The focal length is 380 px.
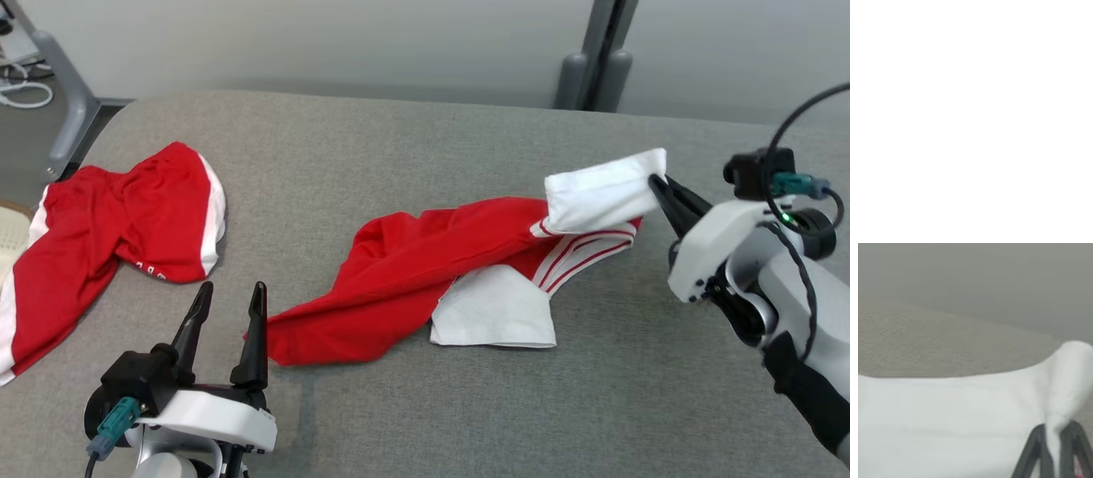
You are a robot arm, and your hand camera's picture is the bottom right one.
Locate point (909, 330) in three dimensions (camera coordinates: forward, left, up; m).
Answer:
(0.409, 0.065, 0.029)

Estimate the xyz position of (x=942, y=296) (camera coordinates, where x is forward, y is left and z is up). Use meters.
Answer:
(0.801, 0.062, 0.127)

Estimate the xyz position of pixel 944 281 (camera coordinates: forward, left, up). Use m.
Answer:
(0.769, 0.056, 0.151)

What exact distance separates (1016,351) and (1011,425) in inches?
9.38

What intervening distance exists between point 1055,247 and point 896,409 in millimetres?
515

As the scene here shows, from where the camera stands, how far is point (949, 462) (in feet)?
0.366

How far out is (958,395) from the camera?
4.91 inches

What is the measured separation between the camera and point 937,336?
0.390 metres

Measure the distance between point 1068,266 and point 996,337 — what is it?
0.277 m

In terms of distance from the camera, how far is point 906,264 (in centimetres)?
80.3

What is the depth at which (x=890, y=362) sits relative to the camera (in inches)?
14.13

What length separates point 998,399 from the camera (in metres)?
0.119

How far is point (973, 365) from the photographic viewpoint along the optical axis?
336 mm

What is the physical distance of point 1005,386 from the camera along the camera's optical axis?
12.1cm

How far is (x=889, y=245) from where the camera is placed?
79.6cm
